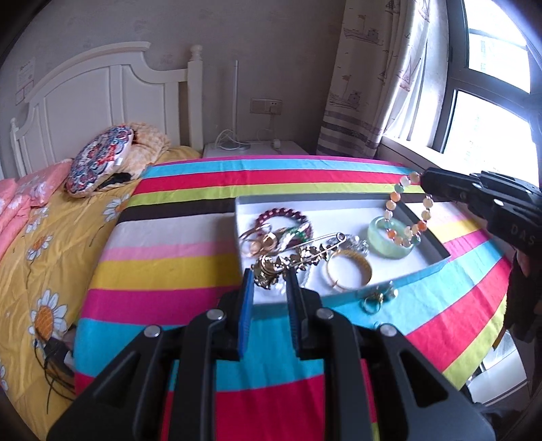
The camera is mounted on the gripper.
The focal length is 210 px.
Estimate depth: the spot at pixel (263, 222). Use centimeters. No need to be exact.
29 centimetres.
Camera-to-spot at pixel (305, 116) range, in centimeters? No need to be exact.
111 centimetres.
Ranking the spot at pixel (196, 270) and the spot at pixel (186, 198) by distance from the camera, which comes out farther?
The spot at pixel (186, 198).
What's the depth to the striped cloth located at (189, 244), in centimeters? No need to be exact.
26 centimetres.
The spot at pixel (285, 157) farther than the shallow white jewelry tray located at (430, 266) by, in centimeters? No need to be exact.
32 centimetres.
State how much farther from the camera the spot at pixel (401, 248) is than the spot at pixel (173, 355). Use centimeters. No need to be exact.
19 centimetres.
